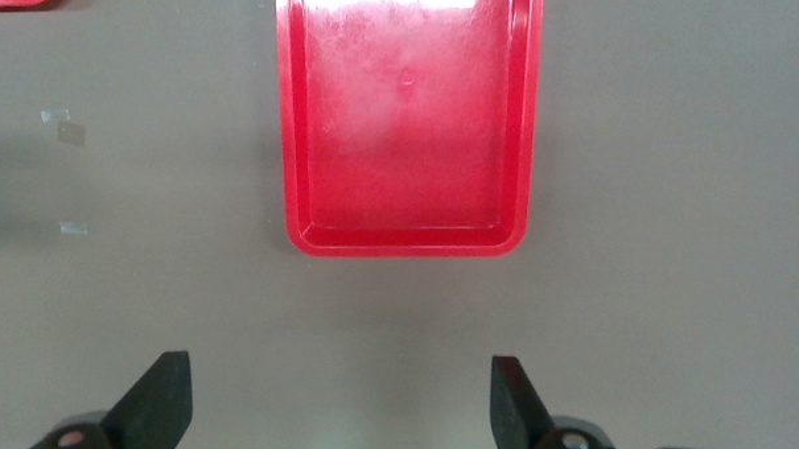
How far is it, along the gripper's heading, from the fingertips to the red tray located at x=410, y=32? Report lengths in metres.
About 0.396 m
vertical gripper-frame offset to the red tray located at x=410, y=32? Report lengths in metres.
0.171 m up
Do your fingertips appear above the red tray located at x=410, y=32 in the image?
No
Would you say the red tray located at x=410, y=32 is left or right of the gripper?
Right
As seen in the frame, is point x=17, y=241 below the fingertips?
No
